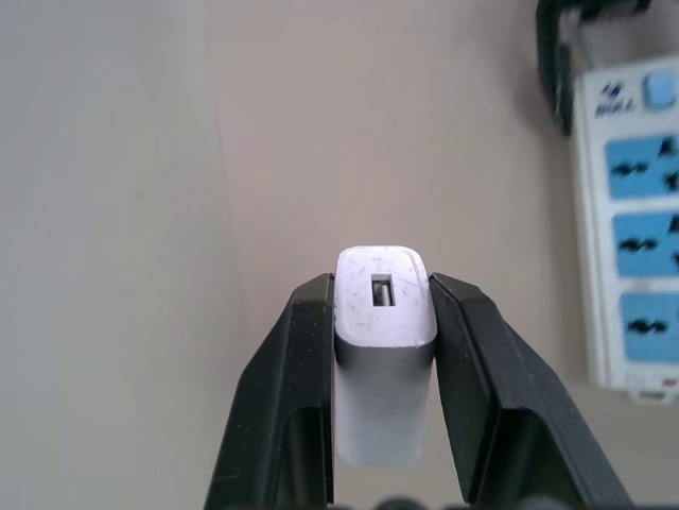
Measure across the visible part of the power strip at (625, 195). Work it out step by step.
Physical size ≈ 17.4 cm
Endpoints: (625, 67), (625, 390)
Size in the image = 390 - 67 = 323 px
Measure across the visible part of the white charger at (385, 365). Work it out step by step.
Physical size ≈ 5.5 cm
Endpoints: (385, 247), (385, 466)
Size in the image = 466 - 247 = 219 px
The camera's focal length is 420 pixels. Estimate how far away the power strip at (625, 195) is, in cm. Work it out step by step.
Distance from the camera = focal length * physical size / size in the image = 420 * 17.4 / 323 = 22.6 cm
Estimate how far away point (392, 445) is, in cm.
10.0
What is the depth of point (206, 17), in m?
0.39
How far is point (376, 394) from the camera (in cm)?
9.0
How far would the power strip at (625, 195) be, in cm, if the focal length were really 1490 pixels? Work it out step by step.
Distance from the camera = focal length * physical size / size in the image = 1490 * 17.4 / 323 = 80.3 cm
